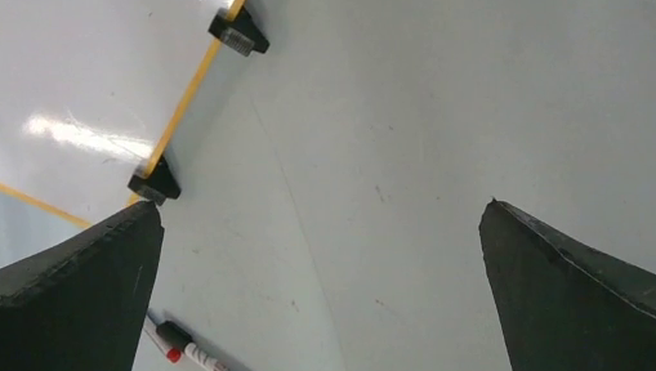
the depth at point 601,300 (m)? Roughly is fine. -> That's 0.09 meters.
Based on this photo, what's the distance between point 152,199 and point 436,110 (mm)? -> Somewhere around 257 millimeters.
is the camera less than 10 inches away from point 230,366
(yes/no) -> No
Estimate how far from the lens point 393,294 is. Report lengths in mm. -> Somewhere near 316 millimeters.
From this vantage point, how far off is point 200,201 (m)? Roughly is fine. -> I'd estimate 0.43 meters.
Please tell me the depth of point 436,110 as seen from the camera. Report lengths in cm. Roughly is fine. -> Around 28 centimeters.
